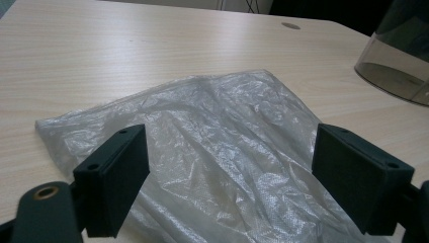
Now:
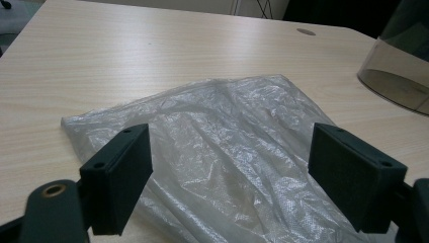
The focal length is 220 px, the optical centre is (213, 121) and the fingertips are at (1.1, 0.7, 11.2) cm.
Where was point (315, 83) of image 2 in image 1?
[299, 77]
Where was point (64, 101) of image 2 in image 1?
[38, 103]
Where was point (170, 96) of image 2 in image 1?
[151, 94]
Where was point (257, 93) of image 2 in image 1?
[241, 89]
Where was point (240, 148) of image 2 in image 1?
[222, 145]
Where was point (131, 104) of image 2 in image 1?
[110, 104]
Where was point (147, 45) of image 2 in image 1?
[128, 42]
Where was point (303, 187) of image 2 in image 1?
[285, 182]
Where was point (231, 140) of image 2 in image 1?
[213, 137]
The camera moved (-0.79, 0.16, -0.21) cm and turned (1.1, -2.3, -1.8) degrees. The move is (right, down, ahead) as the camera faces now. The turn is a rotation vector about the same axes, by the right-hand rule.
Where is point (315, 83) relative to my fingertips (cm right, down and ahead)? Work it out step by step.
In image 1: (299, 77)
Lens distortion: small
Without the rotation = (299, 77) rotated by (-1.1, 2.3, 1.8) degrees = (310, 84)
Shift in x = 310 - 315 = -5 px, too small to triangulate
Depth by eye ≈ 31.1 cm
Right of the camera = (x - centre x) × depth / focal length = (315 - 213) × 31.1 / 220 = 14.4 cm
Down from the camera = (y - centre y) × depth / focal length = (83 - 121) × 31.1 / 220 = -5.4 cm
From the fingertips = (right, down, depth) - fingertips = (14.4, -5.4, 31.1) - (1.1, 0.7, 11.2) = (13.3, -6.1, 19.9) cm
Would the fingertips close on that exact spot? no
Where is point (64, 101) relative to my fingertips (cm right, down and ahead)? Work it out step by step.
In image 1: (38, 103)
Lens distortion: small, but there's too little parallax to triangulate reliably
Depth by eye ≈ 19.1 cm
Right of the camera ≈ -13.1 cm
Down from the camera ≈ -1.7 cm
From the fingertips = (right, down, depth) - fingertips = (-13.1, -1.7, 19.1) - (1.1, 0.7, 11.2) = (-14.2, -2.4, 7.9) cm
Would the fingertips close on that exact spot? no
